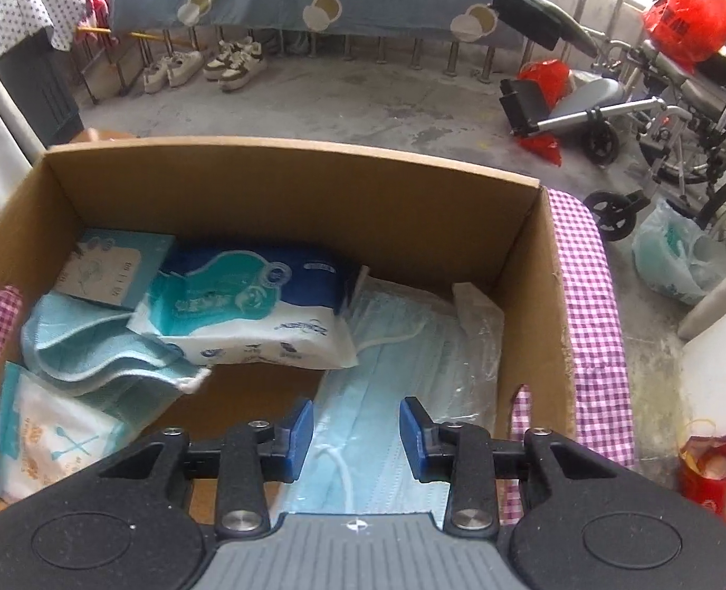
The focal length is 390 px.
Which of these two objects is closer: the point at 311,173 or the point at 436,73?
the point at 311,173

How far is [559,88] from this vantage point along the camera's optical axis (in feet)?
3.22

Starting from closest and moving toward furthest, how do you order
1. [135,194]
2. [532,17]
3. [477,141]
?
[135,194]
[532,17]
[477,141]

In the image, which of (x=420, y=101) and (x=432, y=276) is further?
(x=420, y=101)

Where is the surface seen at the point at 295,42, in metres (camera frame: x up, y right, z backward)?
(1.062, -0.276, -1.394)

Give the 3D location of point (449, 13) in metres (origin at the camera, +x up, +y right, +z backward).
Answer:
(1.041, 0.321, -1.162)

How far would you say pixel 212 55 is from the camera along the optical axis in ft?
4.63

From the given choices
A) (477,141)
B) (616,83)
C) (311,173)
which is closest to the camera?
(311,173)

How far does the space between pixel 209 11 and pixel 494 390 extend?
69.39 inches

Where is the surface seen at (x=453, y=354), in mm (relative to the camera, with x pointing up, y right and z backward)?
(-38, 58, -247)

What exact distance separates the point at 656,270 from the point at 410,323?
950mm

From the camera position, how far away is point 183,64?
135.8 centimetres

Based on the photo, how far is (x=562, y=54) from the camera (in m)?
1.15

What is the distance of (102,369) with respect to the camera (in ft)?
0.70

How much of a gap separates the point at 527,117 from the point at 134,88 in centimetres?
162.9

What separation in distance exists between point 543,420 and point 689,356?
0.97 meters

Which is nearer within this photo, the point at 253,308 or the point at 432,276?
the point at 253,308

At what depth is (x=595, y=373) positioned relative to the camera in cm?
26.5

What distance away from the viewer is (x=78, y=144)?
0.22m

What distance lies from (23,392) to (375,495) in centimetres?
27.4

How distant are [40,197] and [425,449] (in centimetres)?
33.0

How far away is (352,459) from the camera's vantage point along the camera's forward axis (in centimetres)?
21.0

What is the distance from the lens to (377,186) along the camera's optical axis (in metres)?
0.22
